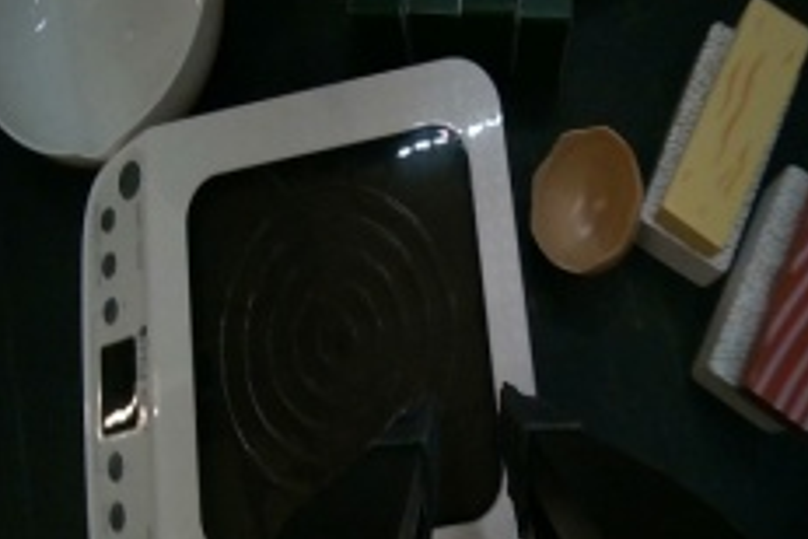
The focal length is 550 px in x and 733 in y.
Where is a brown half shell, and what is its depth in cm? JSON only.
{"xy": [589, 197], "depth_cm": 23.6}
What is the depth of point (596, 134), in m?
0.228
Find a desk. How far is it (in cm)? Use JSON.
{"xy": [624, 12], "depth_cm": 26.5}
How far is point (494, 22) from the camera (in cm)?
23.2
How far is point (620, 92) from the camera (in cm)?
25.8
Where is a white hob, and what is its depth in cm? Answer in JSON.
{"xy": [316, 309], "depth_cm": 22.4}
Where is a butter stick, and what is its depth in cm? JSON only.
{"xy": [732, 127], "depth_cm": 21.9}
